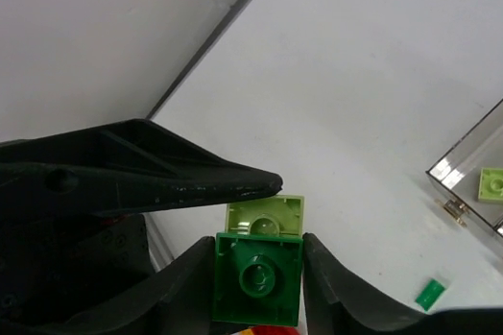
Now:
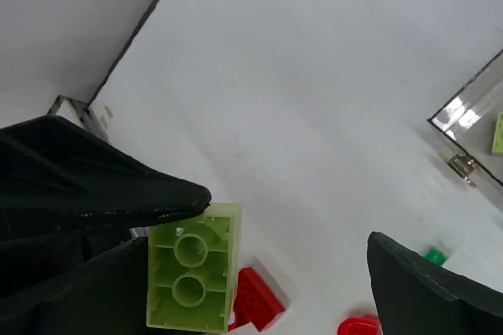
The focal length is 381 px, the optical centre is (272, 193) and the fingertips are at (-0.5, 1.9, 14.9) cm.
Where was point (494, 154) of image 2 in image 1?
[480, 200]
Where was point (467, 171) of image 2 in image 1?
[458, 213]
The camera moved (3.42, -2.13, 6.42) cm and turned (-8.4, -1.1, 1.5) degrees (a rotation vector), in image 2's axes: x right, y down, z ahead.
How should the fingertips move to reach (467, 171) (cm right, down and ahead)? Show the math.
Same point in image 1: (458, 213)
Lens distortion: small
Corrected for the turn = (458, 213) rotated by (8.4, 1.1, -1.5) degrees = (468, 152)
Disparity in y = 152 - 171 = -19 px
Pixels from centre = 152 - 193 = -41 px
Depth = (focal length * move down - pixels from centre * move ahead) / disparity = (381 * (-2.13) - (-41) * 6.42) / (-19) = (-811.53 - (-263.22)) / (-19) = -548.31 / (-19) = 28.9 cm
Right of the camera = (x - centre x) * depth / focal length = (467 - 272) * 28.9 / 381 = 14.8 cm
Down from the camera = (y - centre y) * depth / focal length = (171 - 193) * 28.9 / 381 = -1.7 cm
Offset = (right, down, depth) - fingertips = (14.8, -1.7, 28.9) - (-0.5, 1.9, 14.9) = (15.3, -3.6, 14.0) cm
Between the fingers? no
